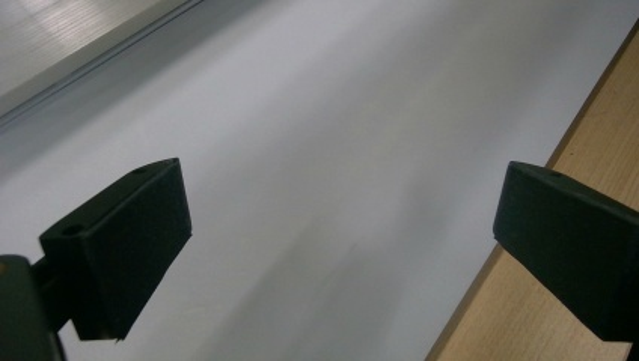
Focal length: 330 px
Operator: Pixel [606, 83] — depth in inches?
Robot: 7.6 inches
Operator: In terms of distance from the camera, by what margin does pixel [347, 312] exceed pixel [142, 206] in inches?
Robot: 2.0 inches
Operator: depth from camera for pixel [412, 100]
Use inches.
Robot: 7.0 inches
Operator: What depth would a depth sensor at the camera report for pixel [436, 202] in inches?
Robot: 5.8 inches
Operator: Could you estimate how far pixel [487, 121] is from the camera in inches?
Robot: 6.6 inches
